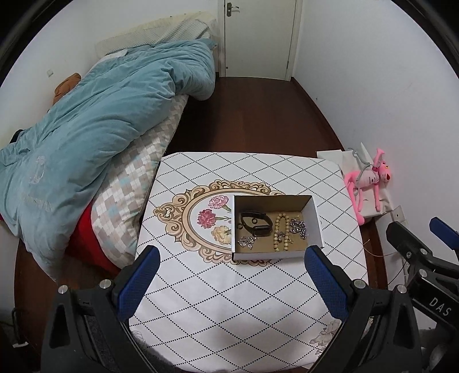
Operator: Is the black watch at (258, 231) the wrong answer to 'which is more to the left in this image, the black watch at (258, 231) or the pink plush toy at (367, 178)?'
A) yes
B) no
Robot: B)
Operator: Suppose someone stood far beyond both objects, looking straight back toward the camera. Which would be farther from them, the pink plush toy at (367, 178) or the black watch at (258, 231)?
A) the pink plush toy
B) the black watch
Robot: B)
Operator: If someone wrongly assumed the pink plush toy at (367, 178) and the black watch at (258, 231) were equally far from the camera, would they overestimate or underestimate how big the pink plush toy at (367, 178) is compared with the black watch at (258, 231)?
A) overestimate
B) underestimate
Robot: B)
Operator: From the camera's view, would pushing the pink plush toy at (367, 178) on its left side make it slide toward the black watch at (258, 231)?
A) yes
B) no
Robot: B)
